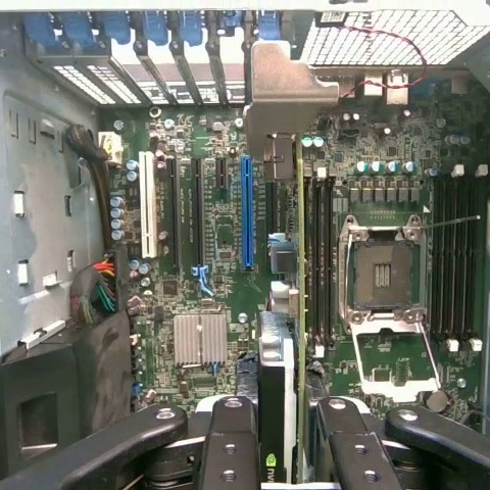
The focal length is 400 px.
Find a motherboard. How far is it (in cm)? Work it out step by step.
Pixel: (208, 225)
Edge pixels: (128, 252), (483, 248)
Size in the image = sqrt((483 - 128)^2 + (252 - 248)^2) = 355 px
Real size ≈ 30.5 cm
Distance = focal length * real size / size in the image = 400 * 30.5 / 355 = 34.4 cm
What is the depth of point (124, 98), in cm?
30.7
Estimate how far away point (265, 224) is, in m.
0.340
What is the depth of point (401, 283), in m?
0.348
